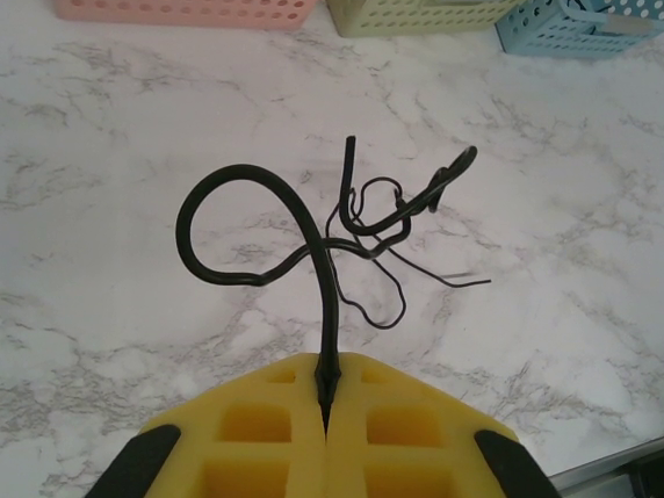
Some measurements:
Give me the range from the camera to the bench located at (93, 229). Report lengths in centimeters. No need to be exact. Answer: Roughly 30 centimeters.
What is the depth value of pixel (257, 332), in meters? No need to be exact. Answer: 0.33 meters from the camera.
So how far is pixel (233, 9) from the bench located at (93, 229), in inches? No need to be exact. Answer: Roughly 8 inches.
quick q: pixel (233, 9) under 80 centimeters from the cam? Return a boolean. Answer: True
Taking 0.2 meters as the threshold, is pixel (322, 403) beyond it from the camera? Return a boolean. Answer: False
